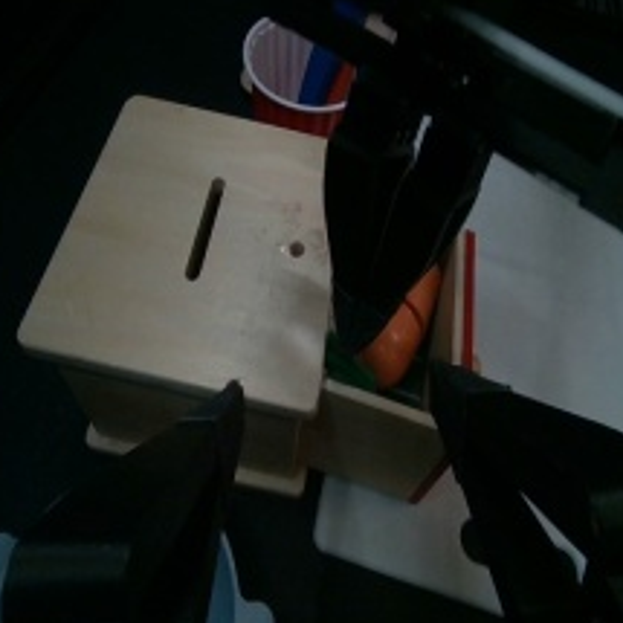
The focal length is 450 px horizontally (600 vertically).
Q: Point to the orange-red drawer.
A: (407, 323)
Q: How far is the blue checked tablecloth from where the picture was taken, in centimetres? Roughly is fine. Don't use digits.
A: not in frame
